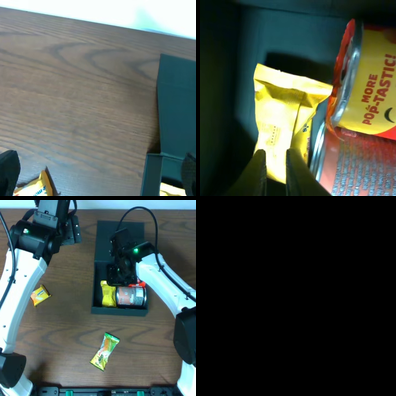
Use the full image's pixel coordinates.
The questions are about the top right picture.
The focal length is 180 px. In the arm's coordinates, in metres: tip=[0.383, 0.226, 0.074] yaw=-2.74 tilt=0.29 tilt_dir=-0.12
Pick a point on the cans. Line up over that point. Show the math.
Cans: pixel (395, 103)
Where the gripper would land: (289, 124)
Offset right in the picture: about 0.058 m
Offset up in the picture: about 0.034 m
Picture right, in the arm's axes = (cos(yaw), sin(yaw)) = (cos(-2.74), sin(-2.74)) = (-0.920, -0.391)
Picture up, in the arm's axes = (-sin(yaw), cos(yaw)) = (0.391, -0.920)
Move = offset right * picture right + offset up * picture up = 0.058 * (-0.920, -0.391) + 0.034 * (0.391, -0.920) = (-0.040, -0.054) m
Target = tip + move = (0.383, 0.226) + (-0.040, -0.054) = (0.343, 0.172) m
Length of the move = sqrt((-0.040)^2 + (-0.054)^2) = 0.067 m
Lined up already (within 0.02 m)? 0.067 >= 0.02, so no
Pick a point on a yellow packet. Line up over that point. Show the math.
Yellow packet: pixel (283, 117)
Where the gripper would land: (289, 124)
Offset right in the picture: about -0.004 m
Offset up in the picture: about 0.005 m
Picture right, in the arm's axes = (cos(yaw), sin(yaw)) = (cos(-2.74), sin(-2.74)) = (-0.920, -0.391)
Picture up, in the arm's axes = (-sin(yaw), cos(yaw)) = (0.391, -0.920)
Move = offset right * picture right + offset up * picture up = -0.004 * (-0.920, -0.391) + 0.005 * (0.391, -0.920) = (0.006, -0.003) m
Target = tip + move = (0.383, 0.226) + (0.006, -0.003) = (0.389, 0.223) m
Length of the move = sqrt(0.006^2 + (-0.003)^2) = 0.007 m
Lined up already (within 0.02 m)? 0.007 < 0.02, so yes
